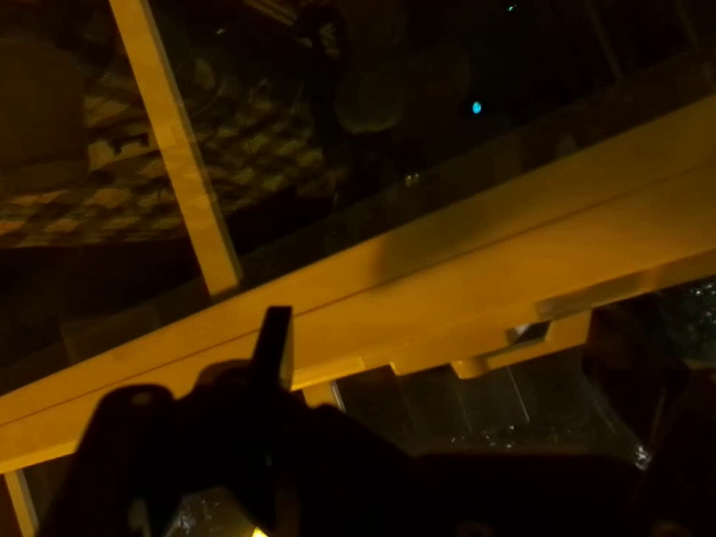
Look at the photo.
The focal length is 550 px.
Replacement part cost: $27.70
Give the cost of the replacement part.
$27.70

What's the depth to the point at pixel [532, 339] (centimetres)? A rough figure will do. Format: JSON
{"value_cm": 17}

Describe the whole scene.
A pale frame, lit yellow-orange, runs diagonally across a dark view, with glass panes above and below it. A checked pattern shows through the pane at the upper left, and a small blue-green light glows at the upper right. The dark silhouette of the gripper fills much of the bottom.

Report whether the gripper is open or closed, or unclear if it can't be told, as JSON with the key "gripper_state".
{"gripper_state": "unclear"}

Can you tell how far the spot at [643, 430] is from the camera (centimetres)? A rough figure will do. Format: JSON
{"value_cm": 14}

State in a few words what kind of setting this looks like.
A dim spot by a framed window

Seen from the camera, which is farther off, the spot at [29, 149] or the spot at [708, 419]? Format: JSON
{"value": "spot at [29, 149]"}

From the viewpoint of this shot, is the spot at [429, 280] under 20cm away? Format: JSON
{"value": true}

